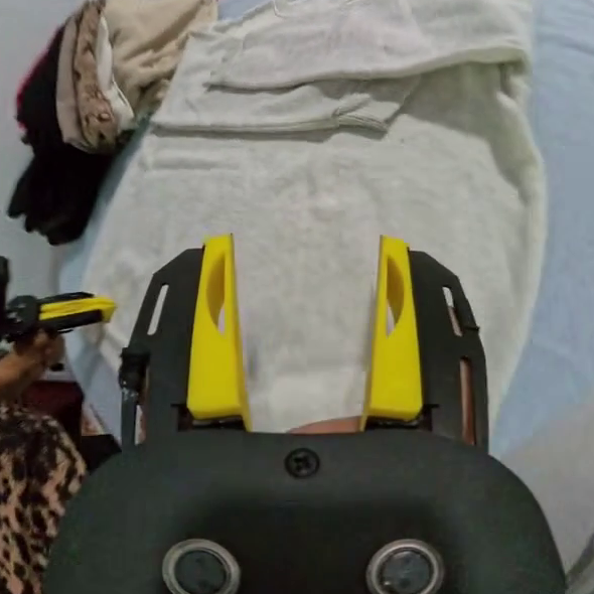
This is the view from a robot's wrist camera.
deeper of point (x=112, y=314) and point (x=546, y=245) = point (x=112, y=314)
Distance (point (x=300, y=375), point (x=175, y=46)) (cm) = 85
point (x=175, y=46) vs point (x=300, y=375) depth delta (cm) = 25
depth at point (x=229, y=158) (cm) = 37
point (x=258, y=81) to point (x=546, y=245) dist (cm) = 46
depth at point (x=266, y=5) (cm) = 42
point (x=258, y=81) depth from viewpoint (cm) = 37
